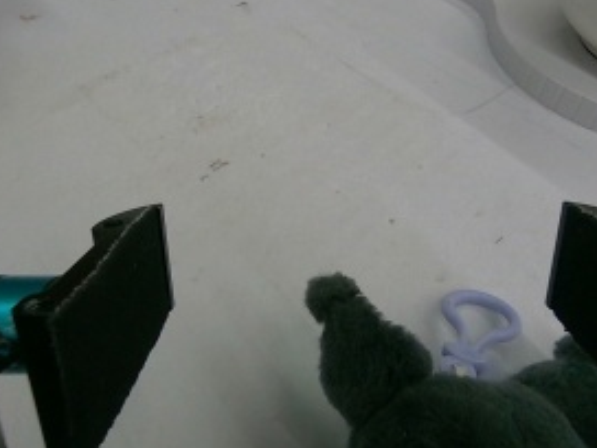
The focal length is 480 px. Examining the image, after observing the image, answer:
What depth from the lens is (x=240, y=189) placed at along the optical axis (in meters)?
0.207

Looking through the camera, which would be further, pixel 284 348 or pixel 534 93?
pixel 534 93

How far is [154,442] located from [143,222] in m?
0.086

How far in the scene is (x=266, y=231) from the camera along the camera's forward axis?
193 mm

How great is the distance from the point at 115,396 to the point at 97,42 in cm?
25.9

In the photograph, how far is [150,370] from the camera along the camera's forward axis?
0.522ft

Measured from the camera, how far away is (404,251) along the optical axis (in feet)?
0.609

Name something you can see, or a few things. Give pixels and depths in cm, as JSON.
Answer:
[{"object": "lilac plastic clip", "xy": [475, 328], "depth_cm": 16.6}, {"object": "small dark grey plush toy", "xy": [459, 409], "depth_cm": 10.5}]

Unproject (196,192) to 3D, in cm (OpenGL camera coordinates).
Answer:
(-4.4, 1.4, -20.7)

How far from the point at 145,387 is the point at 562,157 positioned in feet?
0.658

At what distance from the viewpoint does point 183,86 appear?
0.253 metres

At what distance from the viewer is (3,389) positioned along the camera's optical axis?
0.496 feet

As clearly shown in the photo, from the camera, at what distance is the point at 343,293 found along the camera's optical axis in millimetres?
133

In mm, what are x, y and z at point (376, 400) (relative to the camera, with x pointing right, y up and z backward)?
(19, -43, -116)

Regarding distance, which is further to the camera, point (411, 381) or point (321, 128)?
point (321, 128)

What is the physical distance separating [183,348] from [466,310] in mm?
100

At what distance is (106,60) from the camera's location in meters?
0.271

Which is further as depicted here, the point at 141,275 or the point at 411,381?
the point at 411,381
